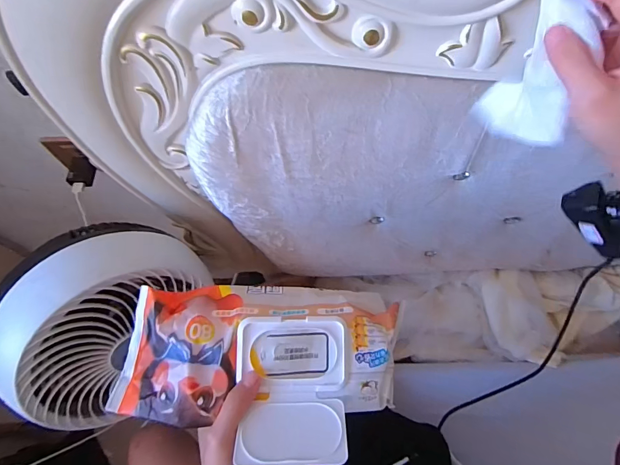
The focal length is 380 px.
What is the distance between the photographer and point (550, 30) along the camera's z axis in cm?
24.7

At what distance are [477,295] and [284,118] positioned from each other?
505 millimetres

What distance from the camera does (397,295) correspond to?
2.190ft

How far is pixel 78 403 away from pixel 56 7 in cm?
40.3

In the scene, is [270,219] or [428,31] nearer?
[428,31]

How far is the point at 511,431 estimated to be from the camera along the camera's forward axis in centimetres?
55.6

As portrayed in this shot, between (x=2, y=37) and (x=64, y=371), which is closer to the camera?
(x=2, y=37)

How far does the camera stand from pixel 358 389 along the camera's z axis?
33.8 cm

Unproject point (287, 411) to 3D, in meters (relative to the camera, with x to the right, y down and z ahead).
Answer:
(-0.019, 0.152, 0.323)

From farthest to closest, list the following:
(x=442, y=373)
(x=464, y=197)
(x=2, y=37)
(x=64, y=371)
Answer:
(x=442, y=373) → (x=464, y=197) → (x=64, y=371) → (x=2, y=37)

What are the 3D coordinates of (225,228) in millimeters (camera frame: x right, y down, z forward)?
(-131, -6, 598)

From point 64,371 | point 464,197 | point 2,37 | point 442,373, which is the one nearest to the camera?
point 2,37

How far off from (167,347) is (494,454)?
0.51 m

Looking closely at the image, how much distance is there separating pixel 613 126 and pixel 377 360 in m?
0.25

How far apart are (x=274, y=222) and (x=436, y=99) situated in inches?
9.84

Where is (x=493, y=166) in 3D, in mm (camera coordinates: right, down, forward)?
(217, -78, 440)

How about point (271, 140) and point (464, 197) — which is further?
point (464, 197)

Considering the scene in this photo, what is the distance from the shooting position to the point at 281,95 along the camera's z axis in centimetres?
34.4

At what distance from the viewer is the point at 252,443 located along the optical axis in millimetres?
302

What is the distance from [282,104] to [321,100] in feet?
0.12

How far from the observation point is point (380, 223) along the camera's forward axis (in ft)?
1.76

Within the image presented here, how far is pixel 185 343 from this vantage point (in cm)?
32.6

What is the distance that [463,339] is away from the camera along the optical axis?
2.225 ft
